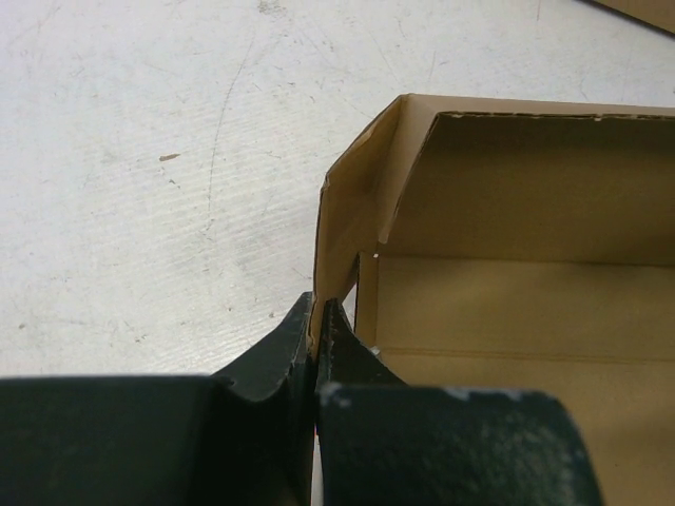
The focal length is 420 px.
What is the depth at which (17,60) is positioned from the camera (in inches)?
10.73

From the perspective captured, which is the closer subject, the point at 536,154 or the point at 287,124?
the point at 536,154

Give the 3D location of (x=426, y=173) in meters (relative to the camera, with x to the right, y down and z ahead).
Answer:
(0.036, -0.033, 0.163)

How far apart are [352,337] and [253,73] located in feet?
0.74

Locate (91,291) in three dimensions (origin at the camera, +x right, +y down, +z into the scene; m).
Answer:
(-0.135, 0.019, 0.227)

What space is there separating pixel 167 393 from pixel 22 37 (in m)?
0.35

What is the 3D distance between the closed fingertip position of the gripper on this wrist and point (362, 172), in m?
0.05

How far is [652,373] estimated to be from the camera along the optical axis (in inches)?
8.21

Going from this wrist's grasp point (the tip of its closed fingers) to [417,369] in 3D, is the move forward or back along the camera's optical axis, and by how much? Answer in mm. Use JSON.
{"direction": "forward", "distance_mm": 60}

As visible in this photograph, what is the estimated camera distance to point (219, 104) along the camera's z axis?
262 millimetres

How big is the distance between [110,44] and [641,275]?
35.5cm

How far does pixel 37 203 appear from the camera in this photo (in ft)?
0.80

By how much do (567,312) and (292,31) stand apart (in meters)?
0.24

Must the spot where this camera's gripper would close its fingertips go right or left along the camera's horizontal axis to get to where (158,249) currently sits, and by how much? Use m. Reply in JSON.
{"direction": "left", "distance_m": 0.095}

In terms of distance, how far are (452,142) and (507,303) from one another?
10.7cm

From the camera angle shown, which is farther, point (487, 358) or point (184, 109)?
point (184, 109)

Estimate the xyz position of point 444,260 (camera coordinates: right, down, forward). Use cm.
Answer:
(5.8, 0.2, 22.1)

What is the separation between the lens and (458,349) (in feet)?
0.69

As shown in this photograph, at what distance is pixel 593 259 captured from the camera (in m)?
0.22

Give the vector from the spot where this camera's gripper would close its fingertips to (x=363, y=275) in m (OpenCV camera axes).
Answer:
(0.019, -0.008, 0.065)

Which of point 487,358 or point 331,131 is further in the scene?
point 331,131

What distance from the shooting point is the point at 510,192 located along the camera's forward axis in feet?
0.56

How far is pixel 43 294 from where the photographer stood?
0.23 metres

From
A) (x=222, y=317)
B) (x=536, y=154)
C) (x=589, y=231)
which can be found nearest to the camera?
(x=536, y=154)

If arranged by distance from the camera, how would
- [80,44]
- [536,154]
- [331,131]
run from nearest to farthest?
[536,154]
[331,131]
[80,44]

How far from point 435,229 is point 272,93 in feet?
0.47

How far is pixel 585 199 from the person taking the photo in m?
0.17
